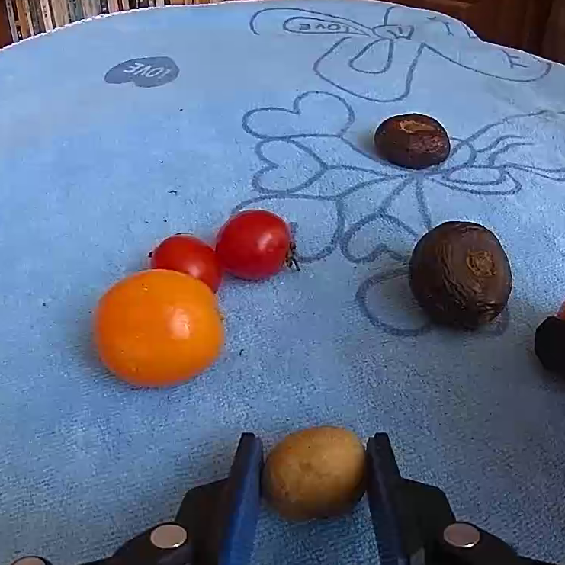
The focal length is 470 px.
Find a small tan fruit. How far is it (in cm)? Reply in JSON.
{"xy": [317, 466], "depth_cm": 11.1}
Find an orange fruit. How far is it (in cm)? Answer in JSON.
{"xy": [156, 332], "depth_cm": 13.2}
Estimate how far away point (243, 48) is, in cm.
36.5
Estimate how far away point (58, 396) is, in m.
0.144
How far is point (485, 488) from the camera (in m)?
0.129
